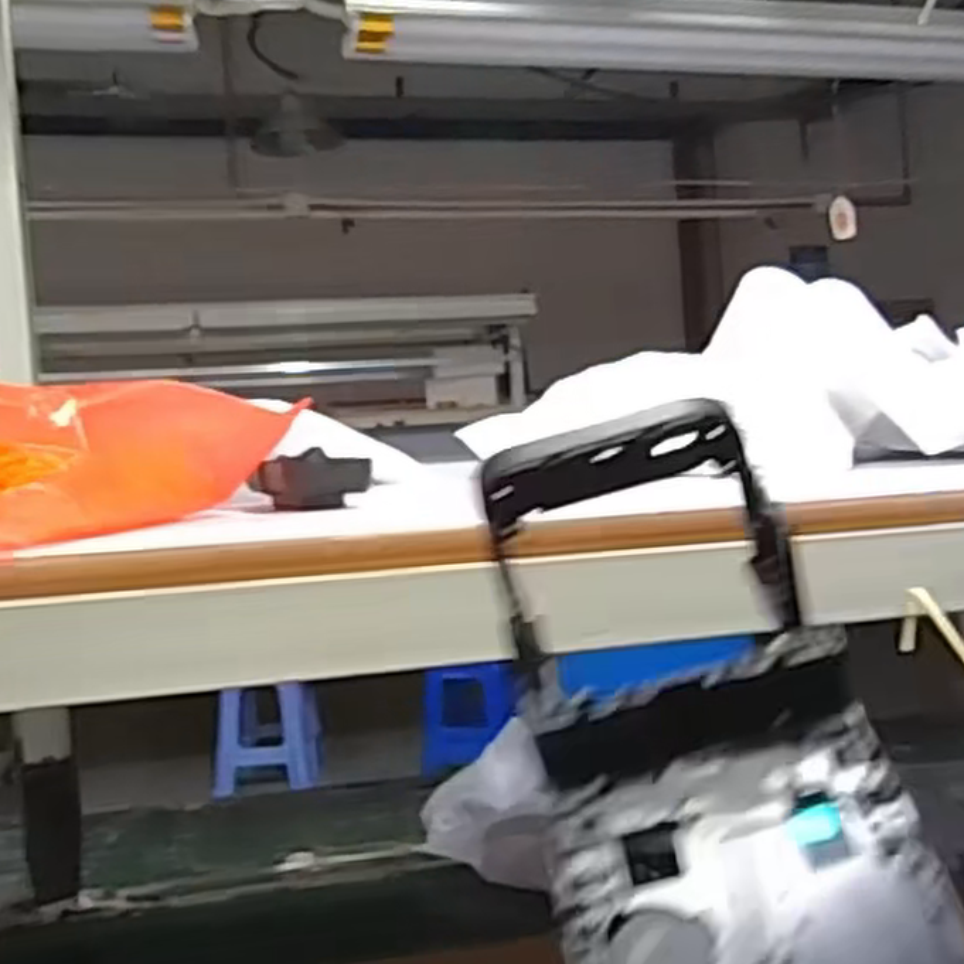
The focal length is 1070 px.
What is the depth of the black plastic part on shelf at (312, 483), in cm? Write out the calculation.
Edges: (252, 482), (372, 476)
Real span ≈ 6.6 cm
Span in pixels = √((372 − 252)² + (482 − 476)²) = 120 px
Distance = focal length × real span ÷ span in pixels = 1070 × 6.6 ÷ 120 = 58.9 cm
